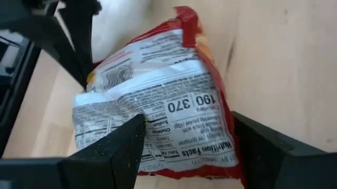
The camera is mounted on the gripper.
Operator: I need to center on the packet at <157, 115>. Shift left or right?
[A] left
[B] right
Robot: A
